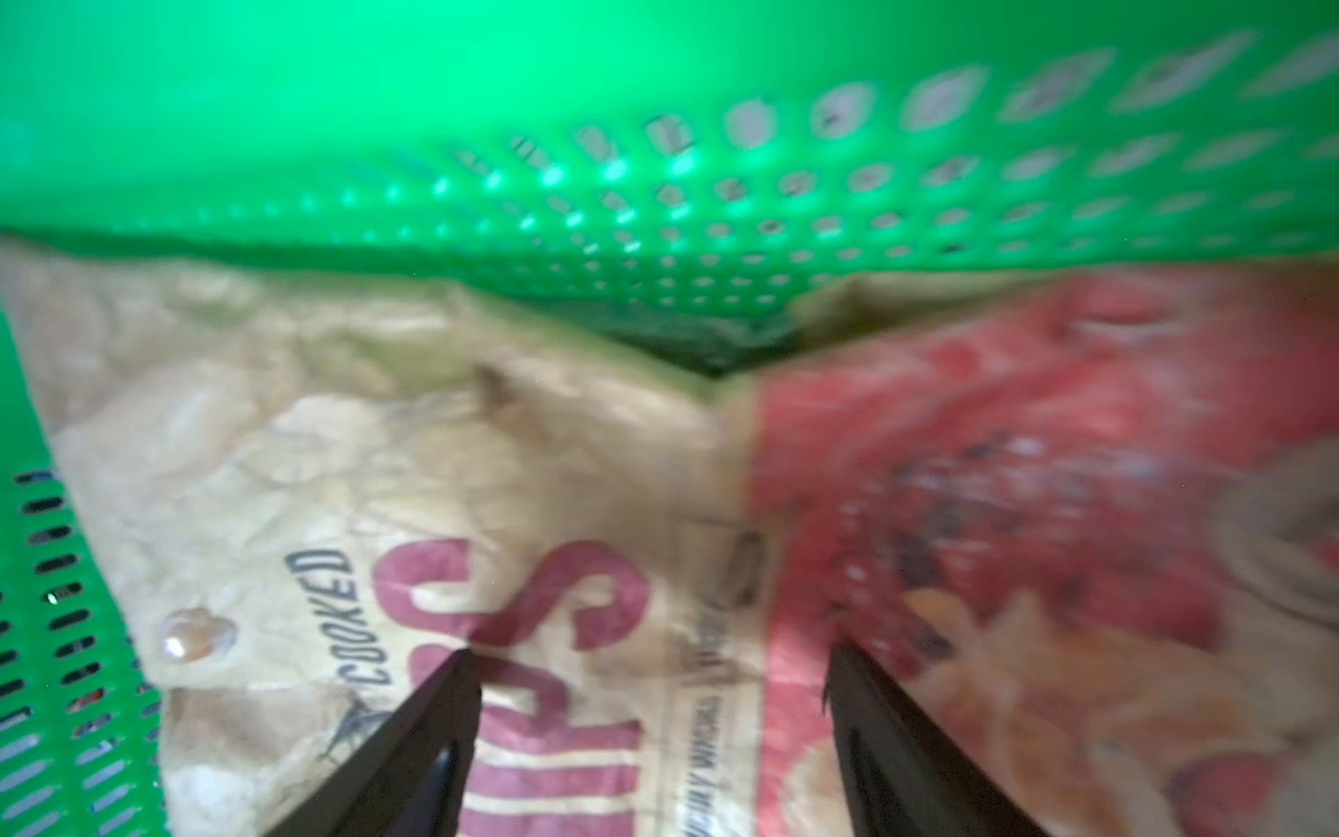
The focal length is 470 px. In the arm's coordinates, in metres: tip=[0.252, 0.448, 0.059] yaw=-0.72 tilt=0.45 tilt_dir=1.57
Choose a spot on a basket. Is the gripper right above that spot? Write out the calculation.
Basket: pixel (383, 149)
Spot straight below the gripper: (660, 679)
Offset right in the image ~ -0.027 m
Offset up in the image ~ 0.085 m
Image right, in the arm's axes = (cos(yaw), sin(yaw)) = (cos(-0.72), sin(-0.72)) = (0.752, -0.659)
Image up, in the arm's axes = (-sin(yaw), cos(yaw)) = (0.659, 0.752)
Move = offset right * image right + offset up * image up = -0.027 * (0.752, -0.659) + 0.085 * (0.659, 0.752) = (0.036, 0.082) m
New position = tip + move = (0.252, 0.448) + (0.036, 0.082) = (0.288, 0.530) m
Length of the move = sqrt(0.036**2 + 0.082**2) = 0.090 m
Lined up (within 0.02 m)? 0.090 >= 0.02, so no
